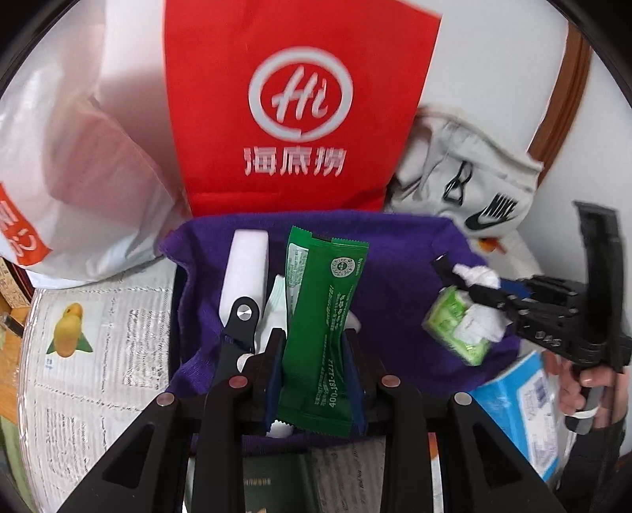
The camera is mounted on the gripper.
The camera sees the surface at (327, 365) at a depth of 10.7 centimeters.
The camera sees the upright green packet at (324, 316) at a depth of 10.4 centimeters.
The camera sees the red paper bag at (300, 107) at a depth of 16.5 centimeters.
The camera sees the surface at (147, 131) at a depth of 18.7 centimeters.
